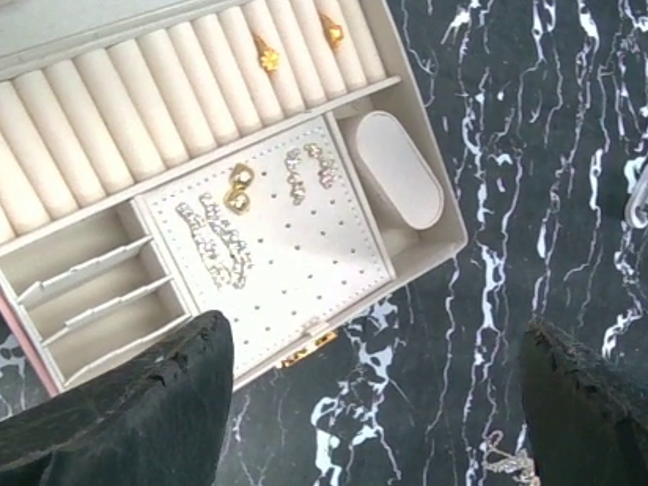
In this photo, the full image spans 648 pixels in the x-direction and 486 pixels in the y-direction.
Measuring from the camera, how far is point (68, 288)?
298mm

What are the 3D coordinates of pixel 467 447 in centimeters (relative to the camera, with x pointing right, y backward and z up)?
(11.0, -50.8, -15.5)

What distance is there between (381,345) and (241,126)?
0.196 meters

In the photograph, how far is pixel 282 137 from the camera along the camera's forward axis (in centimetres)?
34.2

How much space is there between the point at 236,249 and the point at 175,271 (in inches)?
1.23

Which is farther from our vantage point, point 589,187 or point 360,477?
point 589,187

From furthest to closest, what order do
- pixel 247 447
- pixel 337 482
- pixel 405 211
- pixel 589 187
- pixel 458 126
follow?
pixel 589 187 → pixel 458 126 → pixel 337 482 → pixel 247 447 → pixel 405 211

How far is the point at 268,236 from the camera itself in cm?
33.7

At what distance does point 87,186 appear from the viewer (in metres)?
0.302

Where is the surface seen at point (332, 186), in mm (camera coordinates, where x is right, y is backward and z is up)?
(5, -354, 29)

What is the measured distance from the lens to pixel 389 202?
36.2 centimetres

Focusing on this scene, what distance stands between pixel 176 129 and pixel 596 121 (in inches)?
15.34

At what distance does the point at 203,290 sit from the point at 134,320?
0.112 feet

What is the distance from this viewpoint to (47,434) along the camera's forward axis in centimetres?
8.5

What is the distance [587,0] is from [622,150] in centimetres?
13.2

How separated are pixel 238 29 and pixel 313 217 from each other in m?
0.098

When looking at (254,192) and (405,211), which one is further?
(405,211)

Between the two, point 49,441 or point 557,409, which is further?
point 557,409

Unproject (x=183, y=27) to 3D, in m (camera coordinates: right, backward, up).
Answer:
(-0.064, -0.320, 0.099)

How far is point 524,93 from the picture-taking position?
1.716 feet

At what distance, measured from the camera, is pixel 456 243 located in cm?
38.8

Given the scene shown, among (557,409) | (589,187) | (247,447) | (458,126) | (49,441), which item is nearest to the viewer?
(49,441)

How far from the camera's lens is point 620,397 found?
9.2cm
